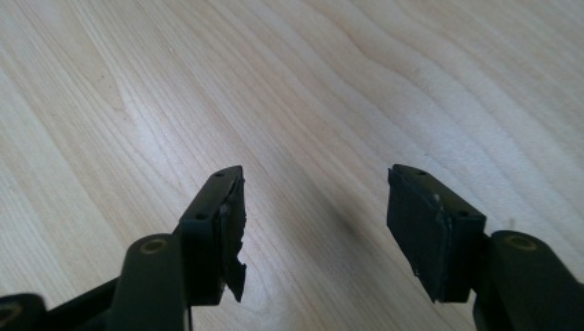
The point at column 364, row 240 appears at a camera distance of 12.5 centimeters.
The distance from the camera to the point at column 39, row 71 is 15.6 centimeters.
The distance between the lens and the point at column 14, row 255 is 14.4 centimeters.
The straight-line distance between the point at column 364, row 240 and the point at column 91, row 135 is 13.9 centimeters.
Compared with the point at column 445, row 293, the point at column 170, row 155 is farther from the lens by 6.9 centimeters.
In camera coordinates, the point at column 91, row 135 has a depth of 14.7 centimeters.
